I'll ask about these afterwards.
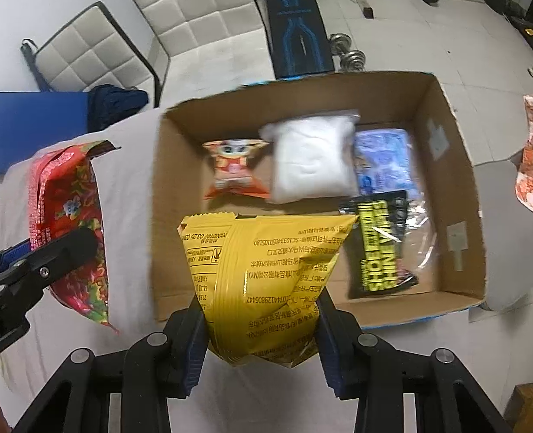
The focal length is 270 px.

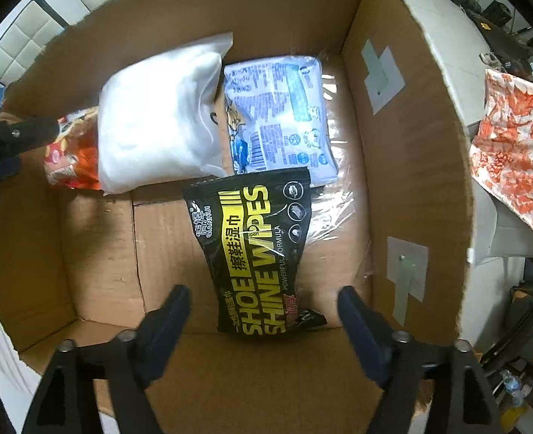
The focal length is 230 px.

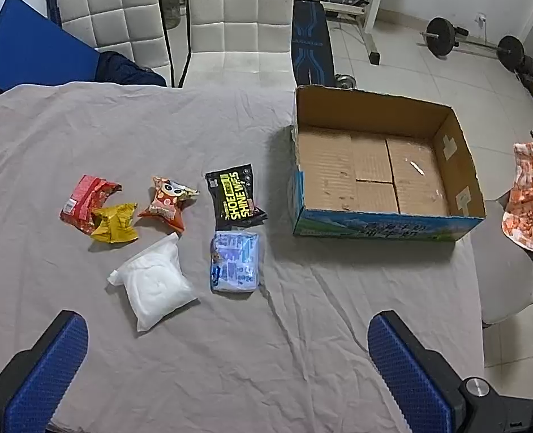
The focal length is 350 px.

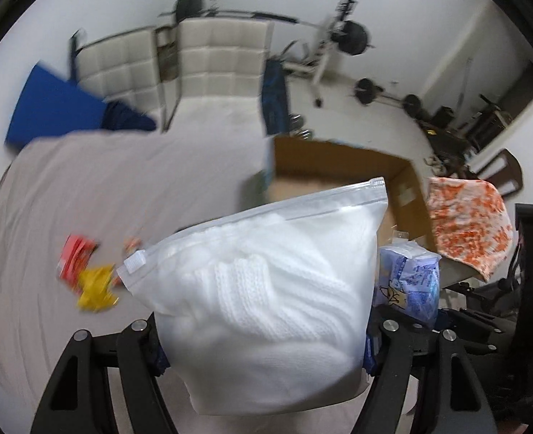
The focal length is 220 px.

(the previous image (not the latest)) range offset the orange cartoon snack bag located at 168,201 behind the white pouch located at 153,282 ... 8.0 cm
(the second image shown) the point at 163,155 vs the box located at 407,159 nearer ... the box located at 407,159
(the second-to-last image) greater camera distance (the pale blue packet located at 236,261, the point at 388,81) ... the point at 388,81
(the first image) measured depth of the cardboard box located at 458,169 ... 23.7 cm
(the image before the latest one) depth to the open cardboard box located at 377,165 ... 68.7 cm
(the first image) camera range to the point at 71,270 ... 11.2 cm
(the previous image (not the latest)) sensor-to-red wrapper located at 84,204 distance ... 56.7 cm
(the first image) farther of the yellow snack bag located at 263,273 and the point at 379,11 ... the point at 379,11
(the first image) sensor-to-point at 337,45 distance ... 118.5 cm
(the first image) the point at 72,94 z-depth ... 76.9 cm
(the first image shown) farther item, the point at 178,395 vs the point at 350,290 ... the point at 350,290
